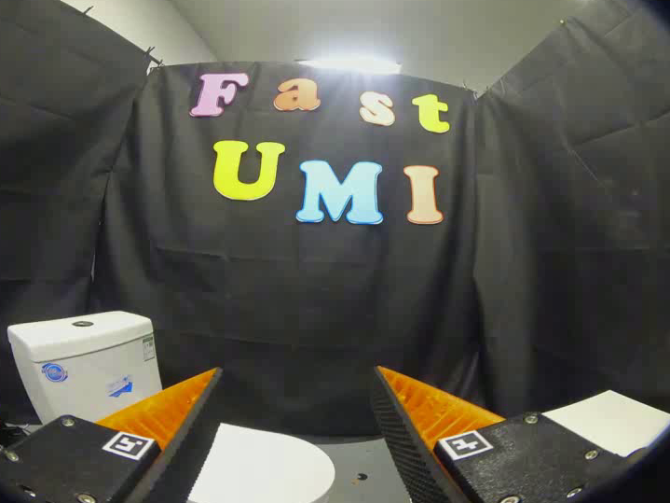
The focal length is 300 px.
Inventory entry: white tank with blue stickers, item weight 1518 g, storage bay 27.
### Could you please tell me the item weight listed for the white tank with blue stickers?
1518 g

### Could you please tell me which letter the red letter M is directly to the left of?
The M is blue; it's left of the I.

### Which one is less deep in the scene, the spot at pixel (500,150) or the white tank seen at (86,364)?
the white tank seen at (86,364)

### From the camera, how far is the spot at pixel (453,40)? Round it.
1.76 metres

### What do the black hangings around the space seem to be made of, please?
Fabric

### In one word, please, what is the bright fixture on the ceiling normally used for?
Lighting

